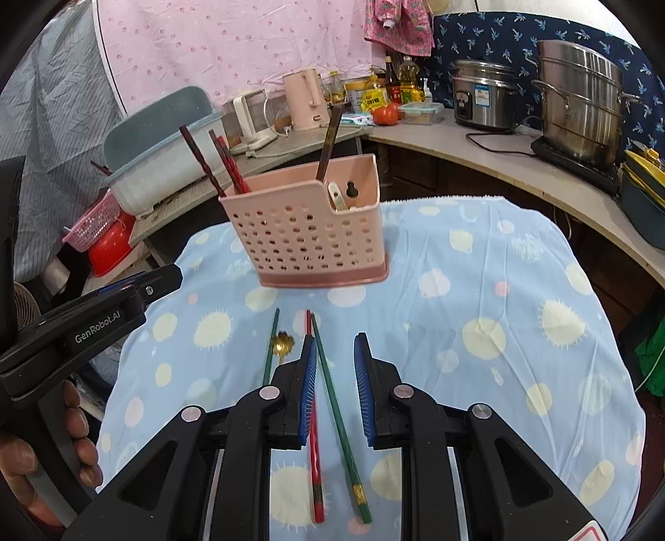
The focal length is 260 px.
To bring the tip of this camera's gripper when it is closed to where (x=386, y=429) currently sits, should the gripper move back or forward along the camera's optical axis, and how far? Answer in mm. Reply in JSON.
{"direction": "back", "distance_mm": 67}

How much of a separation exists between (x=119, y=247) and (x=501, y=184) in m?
1.106

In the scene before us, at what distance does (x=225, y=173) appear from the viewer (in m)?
0.662

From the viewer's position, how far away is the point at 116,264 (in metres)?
0.617

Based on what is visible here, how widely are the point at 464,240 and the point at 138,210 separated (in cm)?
81.8

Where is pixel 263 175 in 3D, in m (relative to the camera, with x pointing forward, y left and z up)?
(0.309, 0.093, 0.137)

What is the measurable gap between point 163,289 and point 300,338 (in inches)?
6.99

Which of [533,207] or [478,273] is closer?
[478,273]

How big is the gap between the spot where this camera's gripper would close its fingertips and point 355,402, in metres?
0.127

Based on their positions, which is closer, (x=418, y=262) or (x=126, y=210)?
(x=418, y=262)

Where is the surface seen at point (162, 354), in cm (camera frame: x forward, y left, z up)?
(30.9, 25.4, -10.9)

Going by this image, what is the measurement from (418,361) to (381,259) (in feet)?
0.429

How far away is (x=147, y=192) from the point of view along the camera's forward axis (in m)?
0.565

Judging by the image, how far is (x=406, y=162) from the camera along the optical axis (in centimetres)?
83.4

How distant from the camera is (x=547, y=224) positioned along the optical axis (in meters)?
0.294

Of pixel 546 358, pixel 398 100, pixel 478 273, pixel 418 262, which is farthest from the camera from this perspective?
pixel 398 100

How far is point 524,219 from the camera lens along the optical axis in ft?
1.046

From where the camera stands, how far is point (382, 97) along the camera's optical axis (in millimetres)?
835

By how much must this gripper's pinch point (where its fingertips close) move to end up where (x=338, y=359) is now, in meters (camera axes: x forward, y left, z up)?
(0.134, -0.003, -0.047)

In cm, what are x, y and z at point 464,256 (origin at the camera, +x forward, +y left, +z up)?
(31.0, -17.2, 3.2)

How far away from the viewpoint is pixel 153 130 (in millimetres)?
612

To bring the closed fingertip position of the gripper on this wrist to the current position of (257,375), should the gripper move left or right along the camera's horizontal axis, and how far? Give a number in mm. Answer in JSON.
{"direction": "left", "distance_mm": 87}

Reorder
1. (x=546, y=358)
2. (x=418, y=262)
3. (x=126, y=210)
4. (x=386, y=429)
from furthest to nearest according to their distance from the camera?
(x=126, y=210), (x=418, y=262), (x=546, y=358), (x=386, y=429)

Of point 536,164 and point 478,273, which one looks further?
point 536,164

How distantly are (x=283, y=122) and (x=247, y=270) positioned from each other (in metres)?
0.826

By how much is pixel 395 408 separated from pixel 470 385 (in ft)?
0.610

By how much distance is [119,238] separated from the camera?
61.9 cm
